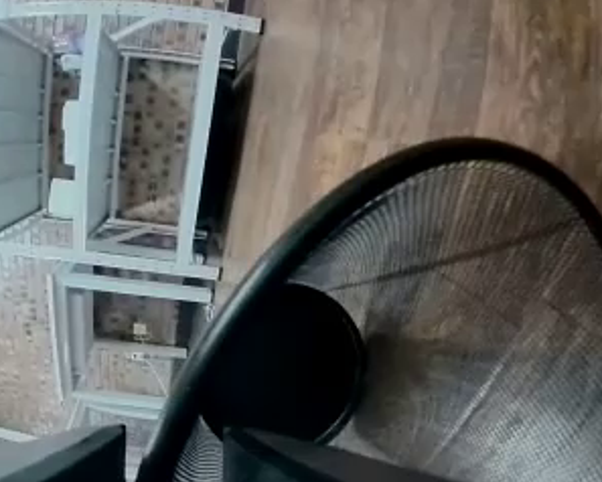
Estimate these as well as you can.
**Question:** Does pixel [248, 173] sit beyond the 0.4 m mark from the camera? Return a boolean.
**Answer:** True

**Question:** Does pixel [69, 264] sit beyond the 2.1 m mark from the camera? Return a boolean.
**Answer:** False

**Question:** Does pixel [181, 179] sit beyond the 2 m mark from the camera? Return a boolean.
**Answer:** False

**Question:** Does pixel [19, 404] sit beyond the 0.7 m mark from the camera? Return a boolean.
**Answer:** True

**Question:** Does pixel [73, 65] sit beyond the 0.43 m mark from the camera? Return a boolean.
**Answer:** True

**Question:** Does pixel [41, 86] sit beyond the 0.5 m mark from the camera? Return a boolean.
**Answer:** True

